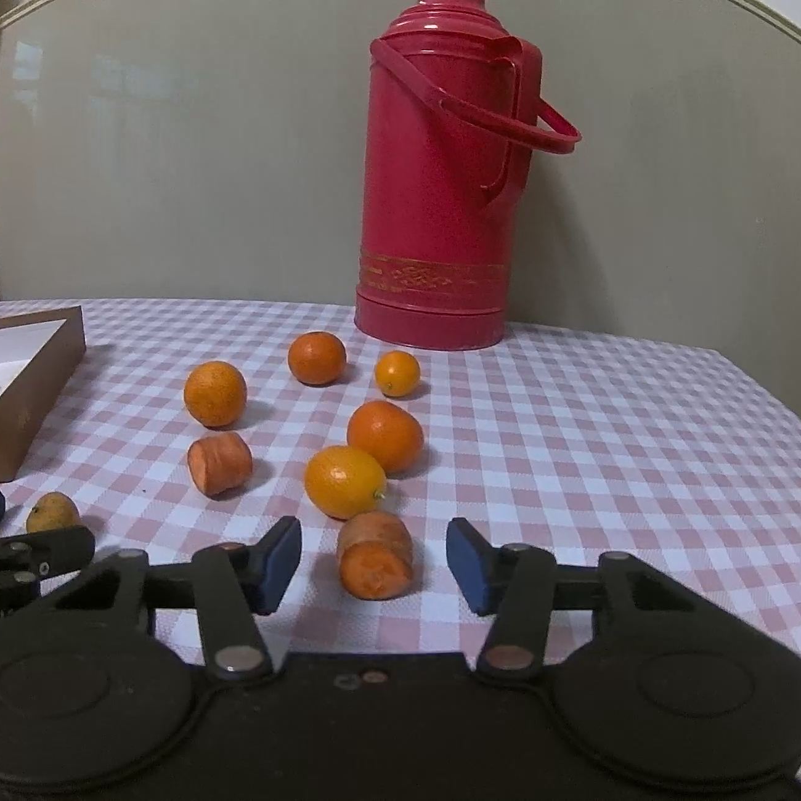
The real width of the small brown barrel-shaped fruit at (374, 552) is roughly 3 centimeters.
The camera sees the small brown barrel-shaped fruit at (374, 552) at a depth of 16 centimeters.
